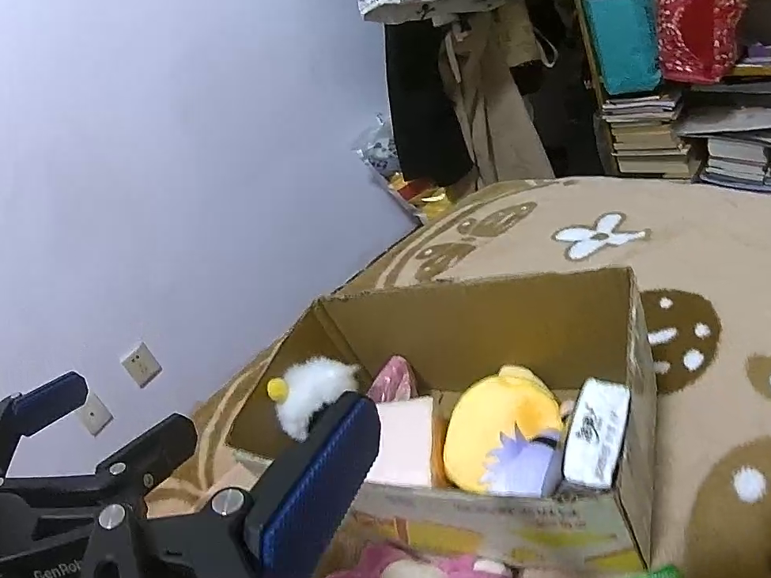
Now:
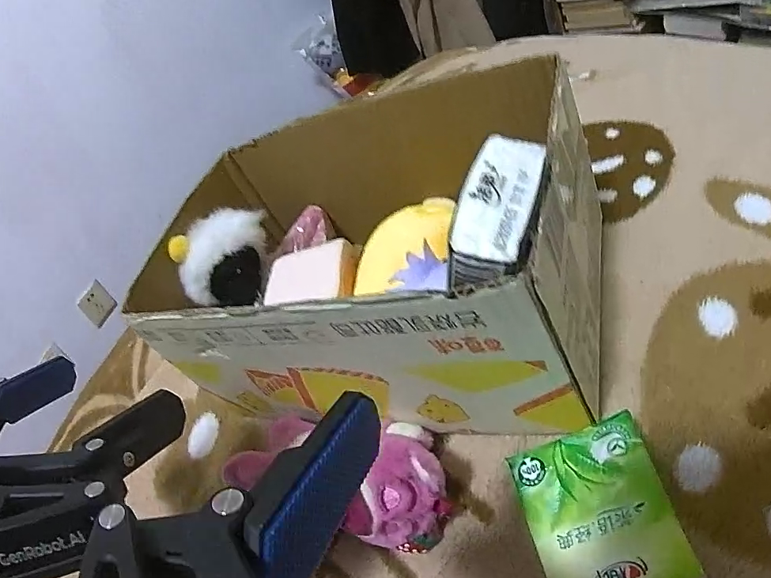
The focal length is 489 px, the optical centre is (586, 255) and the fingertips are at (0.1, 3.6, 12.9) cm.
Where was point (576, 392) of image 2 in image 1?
[637, 551]
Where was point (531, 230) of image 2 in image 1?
[619, 458]
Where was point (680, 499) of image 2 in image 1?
out of view
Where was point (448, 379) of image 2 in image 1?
[536, 539]
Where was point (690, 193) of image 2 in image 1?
[733, 368]
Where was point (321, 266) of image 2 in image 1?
[415, 425]
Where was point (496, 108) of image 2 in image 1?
[576, 309]
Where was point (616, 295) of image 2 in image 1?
[667, 463]
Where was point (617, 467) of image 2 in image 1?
out of view
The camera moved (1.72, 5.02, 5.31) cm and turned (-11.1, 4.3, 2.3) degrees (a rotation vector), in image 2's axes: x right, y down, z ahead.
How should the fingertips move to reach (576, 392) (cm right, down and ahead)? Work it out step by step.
In image 1: (637, 551)
Lens distortion: too large to triangulate
Depth ≈ 18.1 cm
Right of the camera = (x − centre x) × depth ÷ focal length = (576 − 586) × 18.1 ÷ 489 = -0.4 cm
Down from the camera = (y − centre y) × depth ÷ focal length = (392 − 255) × 18.1 ÷ 489 = 5.1 cm
Offset = (right, down, depth) − fingertips = (-0.4, 5.1, 18.1) − (0.1, 3.6, 12.9) = (-0.5, 1.5, 5.2) cm
Is that point where the fingertips would close? no
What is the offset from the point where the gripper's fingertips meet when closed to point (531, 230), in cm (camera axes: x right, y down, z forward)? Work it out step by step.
In image 1: (619, 458)
Lens distortion: too large to triangulate
Depth ≈ 13.9 cm
Right of the camera = (x − centre x) × depth ÷ focal length = (531 − 586) × 13.9 ÷ 489 = -1.6 cm
Down from the camera = (y − centre y) × depth ÷ focal length = (230 − 255) × 13.9 ÷ 489 = -0.7 cm
Offset = (right, down, depth) − fingertips = (-1.6, -0.7, 13.9) − (0.1, 3.6, 12.9) = (-1.7, -4.3, 1.0) cm
Is that point where the fingertips would close? no
